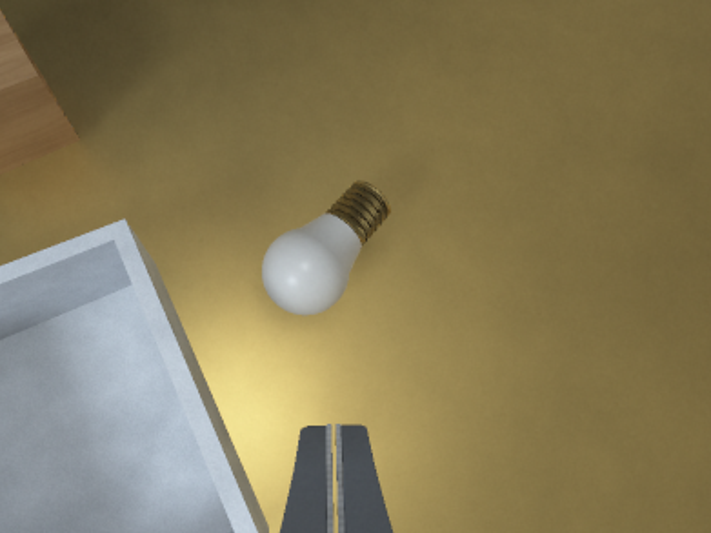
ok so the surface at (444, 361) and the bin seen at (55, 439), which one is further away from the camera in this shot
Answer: surface at (444, 361)
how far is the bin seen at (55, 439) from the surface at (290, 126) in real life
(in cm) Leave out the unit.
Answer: 19.7
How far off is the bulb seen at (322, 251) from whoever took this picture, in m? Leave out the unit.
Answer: 0.221
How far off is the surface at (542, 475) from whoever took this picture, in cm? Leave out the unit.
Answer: 24.9
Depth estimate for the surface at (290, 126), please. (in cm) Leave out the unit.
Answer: 28.6
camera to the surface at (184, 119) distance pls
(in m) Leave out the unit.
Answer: 0.276
